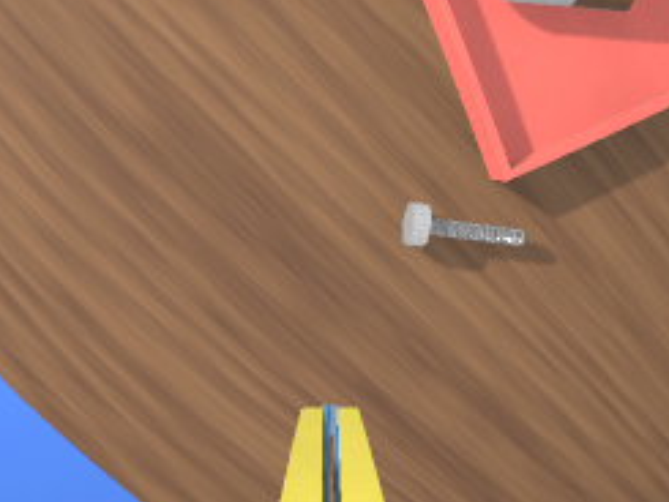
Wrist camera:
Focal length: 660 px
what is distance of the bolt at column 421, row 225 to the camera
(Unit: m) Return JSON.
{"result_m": 0.213}
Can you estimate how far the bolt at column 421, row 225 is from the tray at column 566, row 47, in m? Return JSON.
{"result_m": 0.087}
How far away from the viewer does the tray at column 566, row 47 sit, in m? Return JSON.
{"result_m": 0.222}
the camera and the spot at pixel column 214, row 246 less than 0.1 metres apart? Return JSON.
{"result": false}
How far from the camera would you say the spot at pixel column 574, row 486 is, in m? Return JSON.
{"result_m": 0.256}
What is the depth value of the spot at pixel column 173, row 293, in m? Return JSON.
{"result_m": 0.220}
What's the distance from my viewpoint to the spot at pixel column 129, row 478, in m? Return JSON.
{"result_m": 0.229}
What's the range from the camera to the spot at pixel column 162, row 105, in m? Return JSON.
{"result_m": 0.209}
